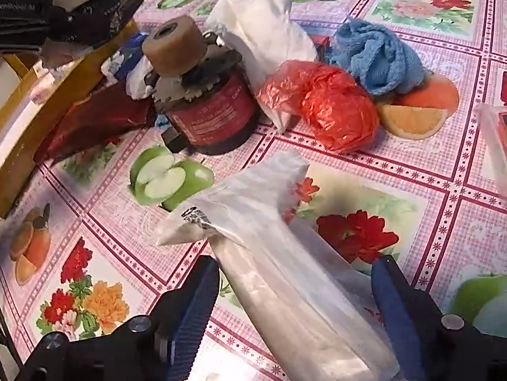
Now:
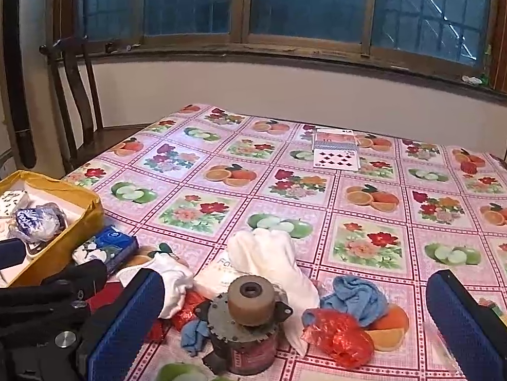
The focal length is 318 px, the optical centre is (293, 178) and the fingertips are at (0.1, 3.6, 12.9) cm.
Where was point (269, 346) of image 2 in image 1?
[217, 110]
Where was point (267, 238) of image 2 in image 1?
out of view
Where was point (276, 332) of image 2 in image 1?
[234, 92]
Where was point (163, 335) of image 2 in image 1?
[147, 118]
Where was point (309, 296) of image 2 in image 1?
[299, 51]
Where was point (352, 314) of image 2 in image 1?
[356, 73]
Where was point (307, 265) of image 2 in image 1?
[334, 26]
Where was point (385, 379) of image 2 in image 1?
[392, 183]
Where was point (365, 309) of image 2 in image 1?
[373, 66]
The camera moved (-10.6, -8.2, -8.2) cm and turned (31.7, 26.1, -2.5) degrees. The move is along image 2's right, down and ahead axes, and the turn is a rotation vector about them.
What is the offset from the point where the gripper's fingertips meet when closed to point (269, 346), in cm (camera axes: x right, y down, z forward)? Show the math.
Match in image 1: (217, 110)
Lens distortion: large, but it mostly cancels out here
With the camera's turn undone = (217, 110) rotated by (-31.7, -26.1, 2.5) degrees = (19, 293)
Disparity in x = 19 - 269 = -250 px
Pixels from centre = 19 - 293 = -274 px
Depth = (focal length * move right - pixels from centre * move ahead) / disparity = (318 * (-10.6) - (-274) * (-8.2)) / (-250) = (-3370.8 - 2246.8) / (-250) = -5617.6 / (-250) = 22.5 cm
Right of the camera ≈ -1.9 cm
Down from the camera ≈ 13.2 cm
From the fingertips = (right, down, depth) - fingertips = (-1.9, 13.2, 22.5) - (0.1, 3.6, 12.9) = (-2.0, 9.6, 9.6) cm
Between the fingers? no
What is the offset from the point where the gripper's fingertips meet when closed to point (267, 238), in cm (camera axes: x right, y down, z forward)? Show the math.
Match in image 1: out of view, so can't triangulate
Depth ≈ 30.7 cm
Right of the camera = (x - centre x) * depth / focal length = (267 - 293) * 30.7 / 318 = -2.5 cm
Down from the camera = (y - centre y) * depth / focal length = (238 - 178) * 30.7 / 318 = 5.8 cm
From the fingertips = (right, down, depth) - fingertips = (-2.5, 5.8, 30.7) - (0.1, 3.6, 12.9) = (-2.6, 2.2, 17.8) cm
Between the fingers? no
